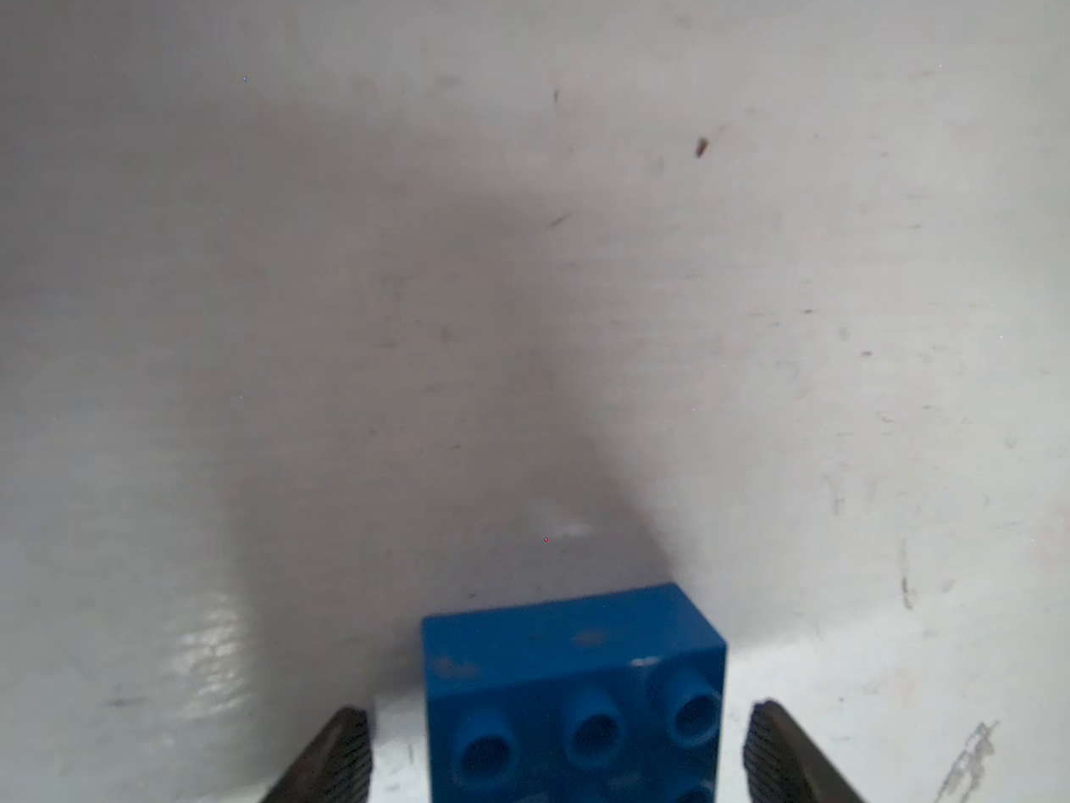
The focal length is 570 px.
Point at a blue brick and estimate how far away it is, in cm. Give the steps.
Location: (575, 694)
Endpoints: (429, 754), (721, 714)
Apparent span = sqrt((721 - 429)^2 + (754 - 714)^2) = 295 px
True span ≈ 4.4 cm
Distance = focal length * true span / apparent span = 570 * 4.4 / 295 = 8.5 cm
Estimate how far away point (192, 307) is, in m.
0.079
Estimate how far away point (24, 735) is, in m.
0.085
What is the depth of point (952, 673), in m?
0.132
